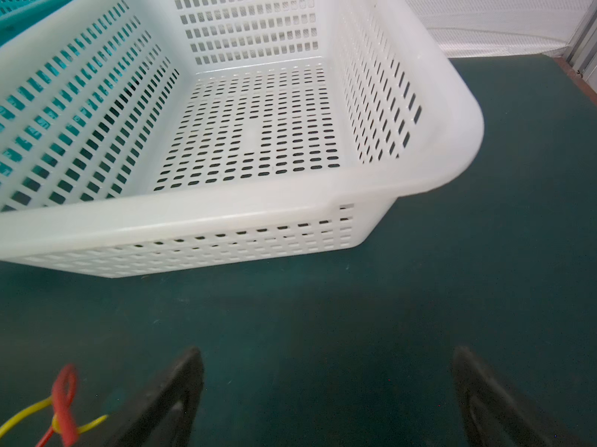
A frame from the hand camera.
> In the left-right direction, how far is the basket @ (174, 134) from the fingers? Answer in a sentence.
The lateral move that lines the hand up with the basket @ (174, 134) is 162mm to the left.
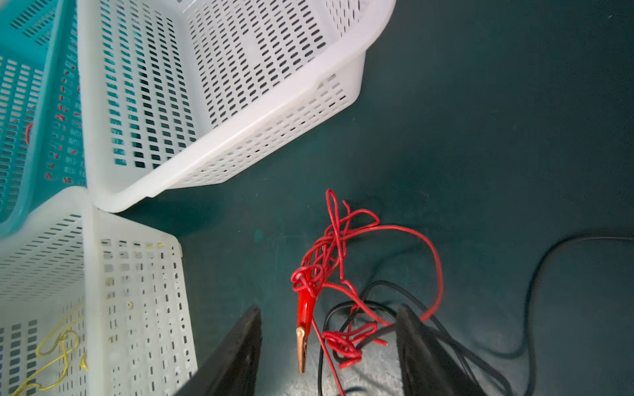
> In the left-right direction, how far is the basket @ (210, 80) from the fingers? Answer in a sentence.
The lateral move that lines the hand up with the basket @ (210, 80) is 155mm to the left.
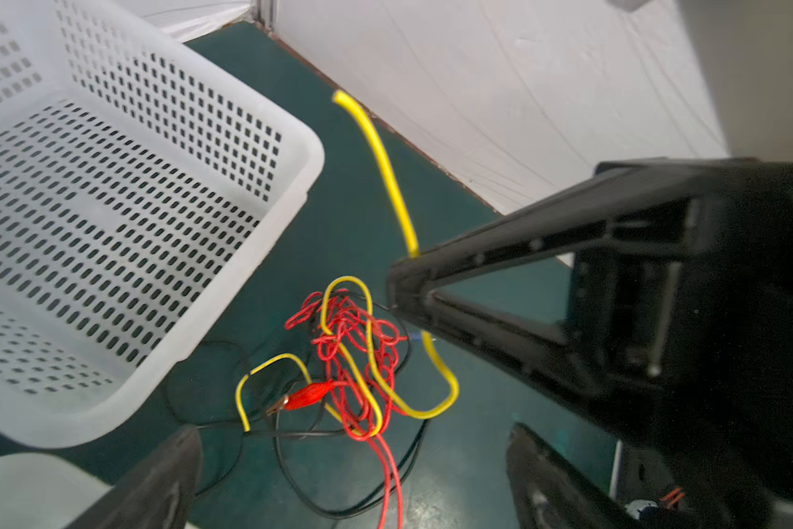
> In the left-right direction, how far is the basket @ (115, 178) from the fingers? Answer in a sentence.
The lateral move that lines the hand up with the basket @ (115, 178) is 237mm to the left.
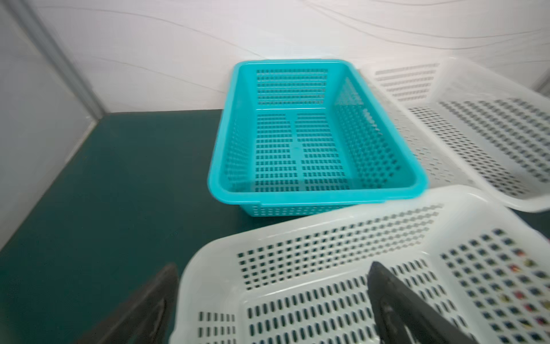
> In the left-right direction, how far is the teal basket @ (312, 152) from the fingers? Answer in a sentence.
The lateral move that lines the hand up with the teal basket @ (312, 152) is 89mm to the right.
